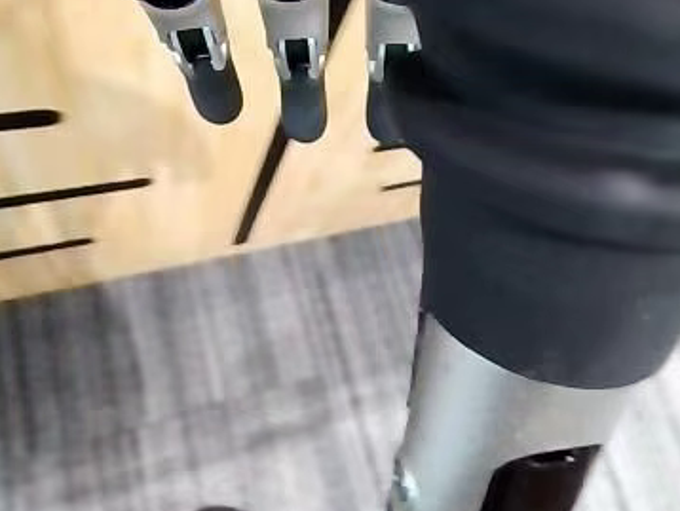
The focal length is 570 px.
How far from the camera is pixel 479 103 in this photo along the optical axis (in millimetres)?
65

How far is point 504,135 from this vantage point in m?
0.065

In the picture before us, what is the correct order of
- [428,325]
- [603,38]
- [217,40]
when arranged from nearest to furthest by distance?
[603,38], [428,325], [217,40]

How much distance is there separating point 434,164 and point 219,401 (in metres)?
0.589

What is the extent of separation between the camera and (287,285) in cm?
67.6

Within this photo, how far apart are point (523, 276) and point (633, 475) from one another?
74.0cm

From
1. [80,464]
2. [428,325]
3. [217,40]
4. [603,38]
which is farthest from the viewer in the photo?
[80,464]

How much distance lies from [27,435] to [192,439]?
0.156 m

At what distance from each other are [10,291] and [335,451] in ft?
1.236

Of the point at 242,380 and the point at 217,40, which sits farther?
the point at 242,380

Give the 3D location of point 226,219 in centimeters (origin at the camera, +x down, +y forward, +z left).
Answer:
(-3.6, 57.6, 11.2)

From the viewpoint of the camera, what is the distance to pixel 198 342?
637mm

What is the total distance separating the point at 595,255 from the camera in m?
0.069

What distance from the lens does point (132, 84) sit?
0.334 meters

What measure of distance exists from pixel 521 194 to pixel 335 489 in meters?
0.607

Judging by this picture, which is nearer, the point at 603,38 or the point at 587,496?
the point at 603,38

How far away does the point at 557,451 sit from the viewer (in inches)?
3.54

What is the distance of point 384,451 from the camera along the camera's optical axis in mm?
645

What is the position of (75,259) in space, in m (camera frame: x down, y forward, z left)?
(0.004, 0.570, 0.258)

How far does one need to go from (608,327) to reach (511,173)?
2.7cm

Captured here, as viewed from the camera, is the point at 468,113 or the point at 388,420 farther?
the point at 388,420

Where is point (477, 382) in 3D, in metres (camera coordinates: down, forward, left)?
(0.020, 0.087, -0.021)

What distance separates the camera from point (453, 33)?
0.061m
